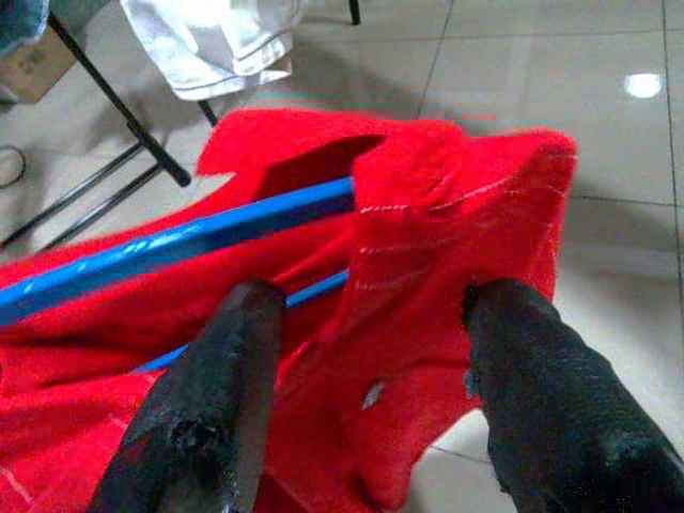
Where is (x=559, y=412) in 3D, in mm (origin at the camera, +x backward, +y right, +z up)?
(-61, 30, -22)

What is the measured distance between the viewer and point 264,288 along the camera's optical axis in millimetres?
91

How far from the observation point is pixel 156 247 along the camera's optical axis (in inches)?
3.07

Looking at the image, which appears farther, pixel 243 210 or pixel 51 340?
pixel 51 340

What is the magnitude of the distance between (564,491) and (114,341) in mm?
105

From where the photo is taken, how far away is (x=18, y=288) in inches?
2.97

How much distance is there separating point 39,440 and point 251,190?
0.269 ft

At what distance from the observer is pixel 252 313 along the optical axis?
0.263ft

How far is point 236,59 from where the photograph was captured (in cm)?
32.1

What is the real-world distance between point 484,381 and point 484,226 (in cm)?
3.0

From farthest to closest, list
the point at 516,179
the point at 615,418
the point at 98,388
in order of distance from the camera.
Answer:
the point at 98,388
the point at 516,179
the point at 615,418

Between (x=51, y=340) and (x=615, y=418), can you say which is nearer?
(x=615, y=418)

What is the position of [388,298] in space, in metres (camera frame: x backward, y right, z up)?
(-0.096, 0.010, -0.010)

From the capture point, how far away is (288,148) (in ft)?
0.317

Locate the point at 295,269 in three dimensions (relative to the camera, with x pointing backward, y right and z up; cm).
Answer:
(-11.0, -1.2, -0.4)

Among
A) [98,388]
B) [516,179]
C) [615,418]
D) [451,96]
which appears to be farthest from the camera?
[451,96]

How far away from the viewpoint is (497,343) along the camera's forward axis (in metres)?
0.080

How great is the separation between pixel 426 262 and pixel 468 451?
734mm

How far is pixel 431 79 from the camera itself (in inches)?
41.97

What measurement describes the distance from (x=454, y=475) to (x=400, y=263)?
2.412ft

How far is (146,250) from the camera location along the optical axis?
7.8cm

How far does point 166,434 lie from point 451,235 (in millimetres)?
59
